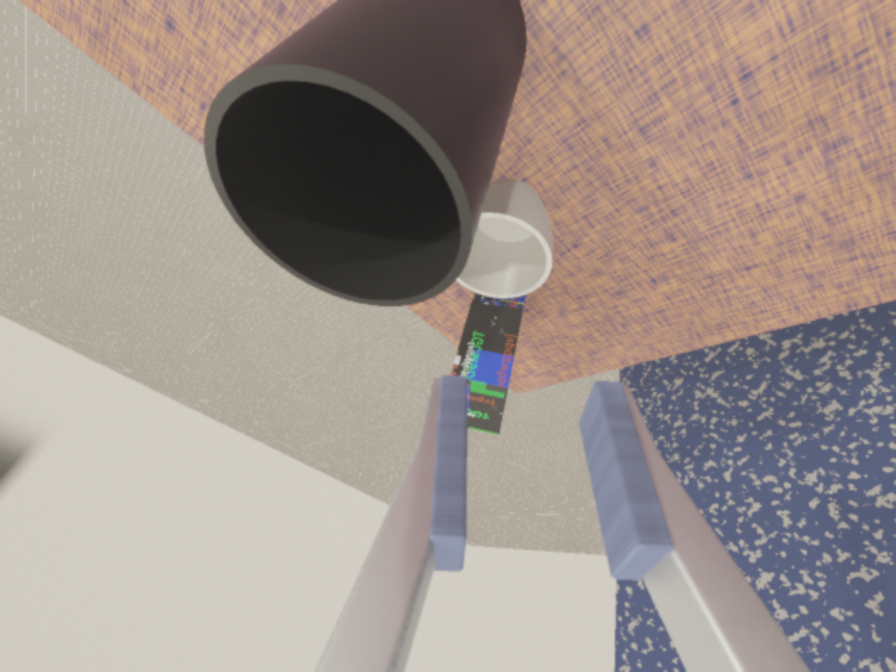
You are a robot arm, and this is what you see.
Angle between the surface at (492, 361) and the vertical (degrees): 0
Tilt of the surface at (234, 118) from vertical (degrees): 1
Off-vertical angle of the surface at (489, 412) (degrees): 90
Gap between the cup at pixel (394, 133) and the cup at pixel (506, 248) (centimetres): 2.5
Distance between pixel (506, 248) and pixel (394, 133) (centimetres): 10.5
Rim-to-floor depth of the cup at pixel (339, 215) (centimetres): 13.1
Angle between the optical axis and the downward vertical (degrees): 55
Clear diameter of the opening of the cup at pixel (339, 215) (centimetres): 7.8
